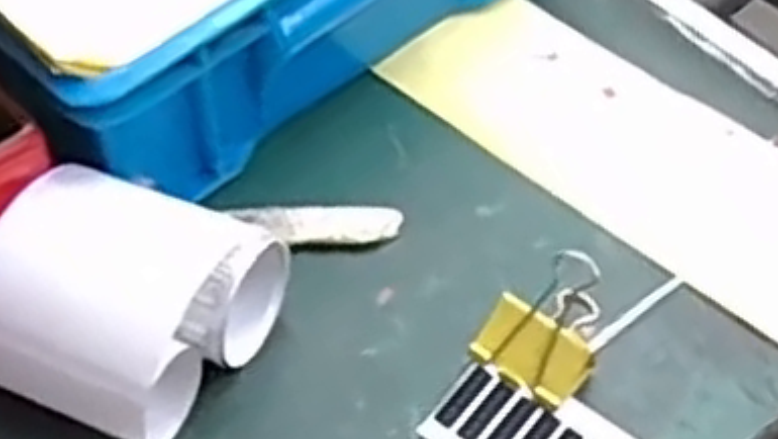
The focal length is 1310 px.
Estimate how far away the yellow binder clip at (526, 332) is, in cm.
48.8
